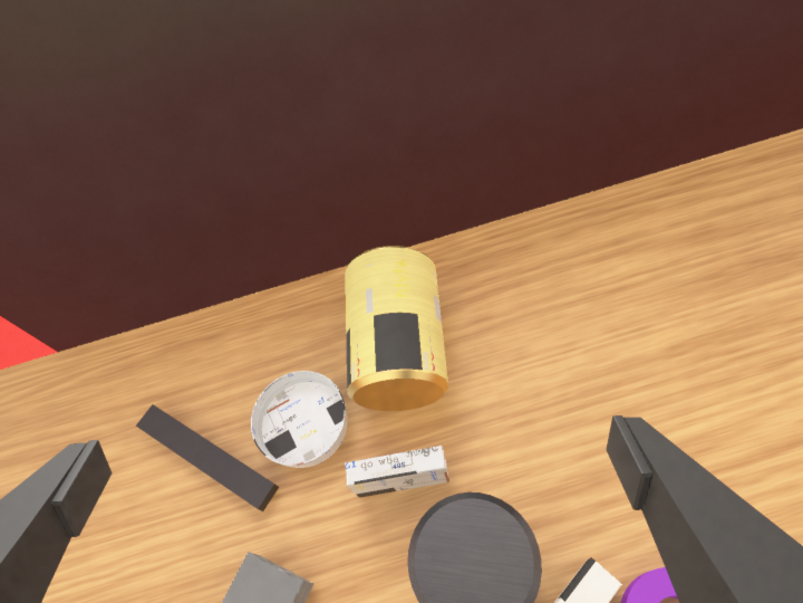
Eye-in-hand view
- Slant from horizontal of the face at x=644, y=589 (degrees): 0
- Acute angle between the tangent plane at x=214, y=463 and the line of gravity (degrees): 90
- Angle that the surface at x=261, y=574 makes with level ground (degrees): 0
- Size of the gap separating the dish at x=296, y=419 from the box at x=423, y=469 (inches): 1
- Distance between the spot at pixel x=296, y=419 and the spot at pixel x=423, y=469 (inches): 5
